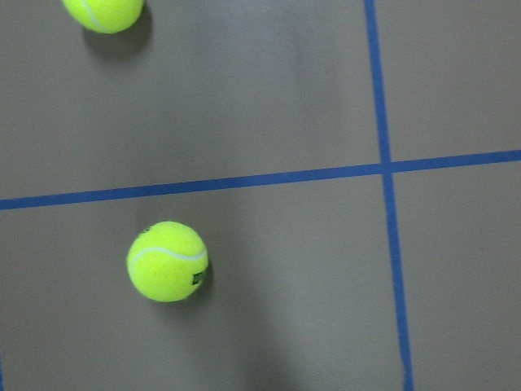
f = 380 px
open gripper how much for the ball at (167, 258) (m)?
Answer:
It's about 0.07 m across.
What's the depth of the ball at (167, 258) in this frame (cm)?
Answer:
The ball at (167, 258) sits about 30 cm away.
